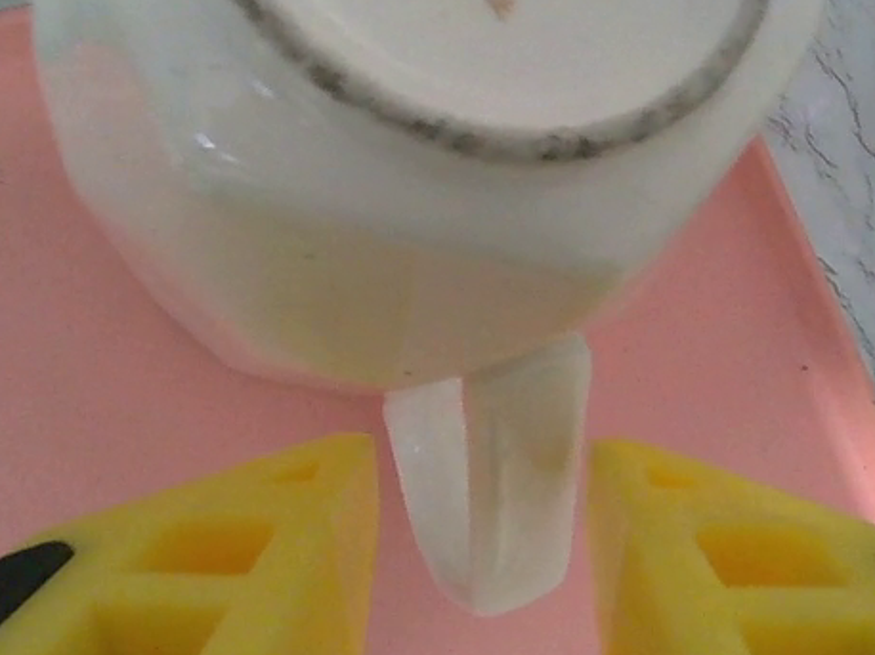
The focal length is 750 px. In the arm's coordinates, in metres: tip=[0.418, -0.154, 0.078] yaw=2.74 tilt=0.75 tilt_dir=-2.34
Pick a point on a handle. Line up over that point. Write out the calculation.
Handle: pixel (486, 443)
Spot straight below the gripper: (484, 474)
Offset right in the image ≈ -0.003 m
Offset up in the image ≈ 0.005 m
Image right, in the arm's axes = (cos(yaw), sin(yaw)) = (cos(2.74), sin(2.74)) = (-0.920, 0.391)
Image up, in the arm's axes = (-sin(yaw), cos(yaw)) = (-0.391, -0.920)
Move = offset right * image right + offset up * image up = -0.003 * (-0.920, 0.391) + 0.005 * (-0.391, -0.920) = (0.001, -0.006) m
New position = tip + move = (0.418, -0.154) + (0.001, -0.006) = (0.419, -0.160) m
Length of the move = sqrt(0.001^2 + (-0.006)^2) = 0.006 m
Already lined up (within 0.02 m)? 0.006 < 0.02, so yes
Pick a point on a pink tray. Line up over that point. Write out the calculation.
Pink tray: pixel (41, 398)
Spot straight below the gripper: (484, 474)
Offset right in the image ≈ -0.065 m
Offset up in the image ≈ 0.007 m
Image right, in the arm's axes = (cos(yaw), sin(yaw)) = (cos(2.74), sin(2.74)) = (-0.920, 0.391)
Image up, in the arm's axes = (-sin(yaw), cos(yaw)) = (-0.391, -0.920)
Move = offset right * image right + offset up * image up = -0.065 * (-0.920, 0.391) + 0.007 * (-0.391, -0.920) = (0.057, -0.032) m
New position = tip + move = (0.418, -0.154) + (0.057, -0.032) = (0.475, -0.186) m
Length of the move = sqrt(0.057^2 + (-0.032)^2) = 0.065 m
Already lined up (within 0.02 m)? 0.065 >= 0.02, so no
